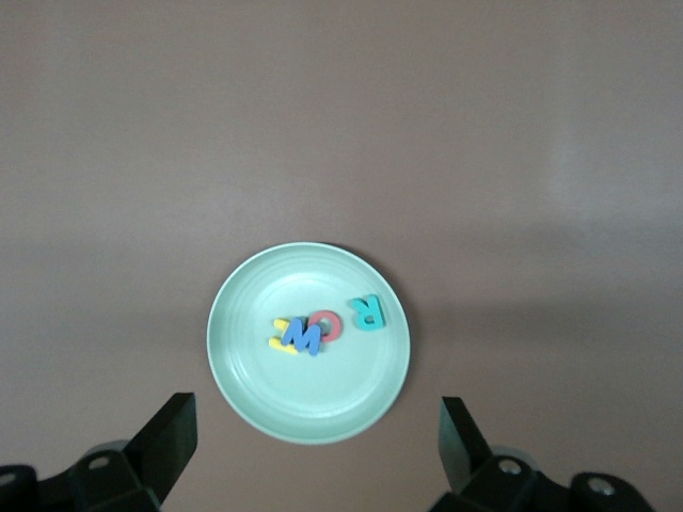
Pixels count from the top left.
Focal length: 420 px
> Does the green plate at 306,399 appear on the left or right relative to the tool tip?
left
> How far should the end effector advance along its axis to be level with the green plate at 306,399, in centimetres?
25.2 cm
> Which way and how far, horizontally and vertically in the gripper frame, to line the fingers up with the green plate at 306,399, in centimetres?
left by 2.9 cm / down by 10.3 cm
